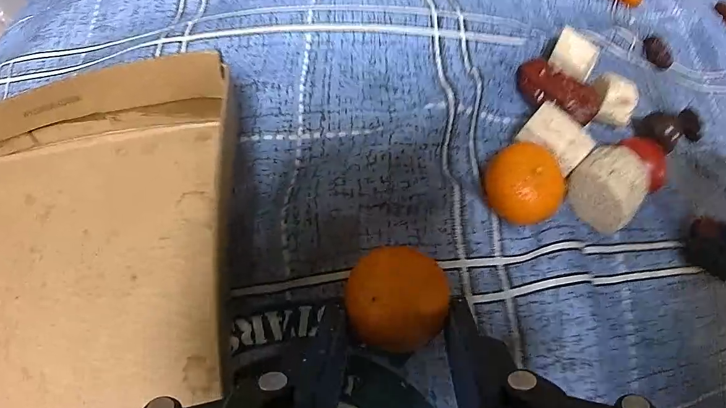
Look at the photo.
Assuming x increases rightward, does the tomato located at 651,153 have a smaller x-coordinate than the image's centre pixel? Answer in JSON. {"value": "no"}
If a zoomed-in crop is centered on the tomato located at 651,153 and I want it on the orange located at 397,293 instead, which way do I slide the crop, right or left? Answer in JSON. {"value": "left"}
